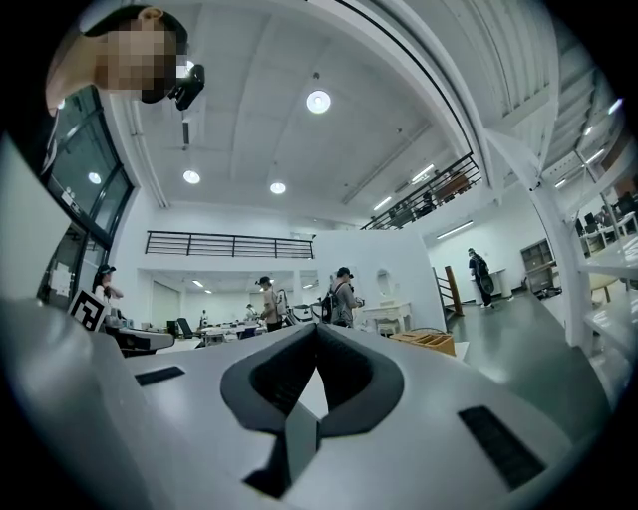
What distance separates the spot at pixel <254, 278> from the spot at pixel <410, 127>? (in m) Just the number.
7.48
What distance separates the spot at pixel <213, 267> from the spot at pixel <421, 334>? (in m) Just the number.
5.22
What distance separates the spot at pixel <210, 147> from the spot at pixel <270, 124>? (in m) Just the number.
2.02
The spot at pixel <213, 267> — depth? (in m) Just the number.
4.16
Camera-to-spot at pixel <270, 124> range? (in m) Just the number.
3.41
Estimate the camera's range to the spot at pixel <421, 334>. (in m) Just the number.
0.59
